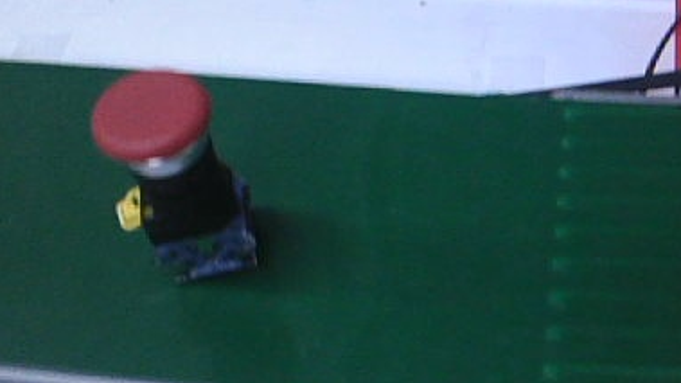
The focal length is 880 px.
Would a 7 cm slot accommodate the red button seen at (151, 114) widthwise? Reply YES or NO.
YES.

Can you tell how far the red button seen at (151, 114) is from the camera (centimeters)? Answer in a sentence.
I'd say 29.7 cm.

